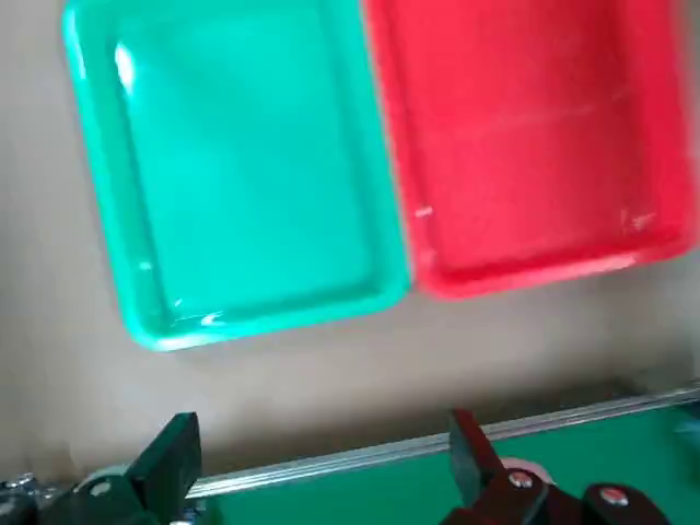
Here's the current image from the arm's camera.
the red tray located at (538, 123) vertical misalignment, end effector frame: Up: 16 centimetres
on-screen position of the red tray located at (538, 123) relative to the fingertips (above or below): Above
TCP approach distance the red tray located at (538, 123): 26 centimetres
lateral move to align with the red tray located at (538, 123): Right: 18 centimetres
